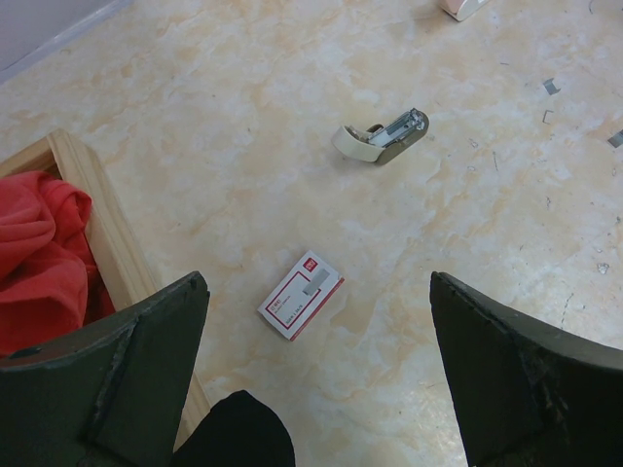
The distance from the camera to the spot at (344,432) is 0.294 meters.
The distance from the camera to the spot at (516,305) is 0.301 meters.
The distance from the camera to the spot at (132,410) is 0.091 meters.
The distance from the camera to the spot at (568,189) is 0.320 meters.
